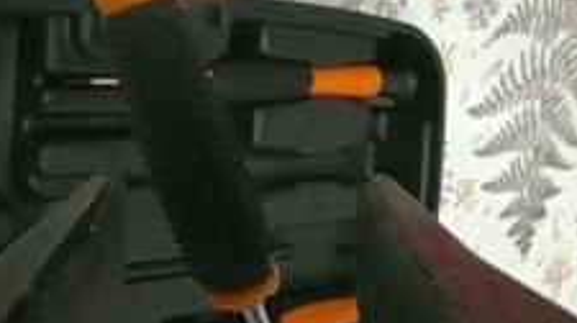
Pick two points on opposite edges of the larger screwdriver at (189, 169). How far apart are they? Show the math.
Real size ≈ 1.2 cm
Endpoints: (155, 183), (239, 151)
Size in the image = √((239 − 155)² + (183 − 151)²) = 90 px
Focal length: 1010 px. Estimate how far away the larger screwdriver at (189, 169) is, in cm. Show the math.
Distance from the camera = focal length × real size ÷ size in the image = 1010 × 1.2 ÷ 90 = 13.5 cm
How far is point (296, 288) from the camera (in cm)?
35.1
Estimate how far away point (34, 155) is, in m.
0.282
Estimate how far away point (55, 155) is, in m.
0.283
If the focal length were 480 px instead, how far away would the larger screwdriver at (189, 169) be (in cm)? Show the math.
Distance from the camera = focal length × real size ÷ size in the image = 480 × 1.2 ÷ 90 = 6.4 cm
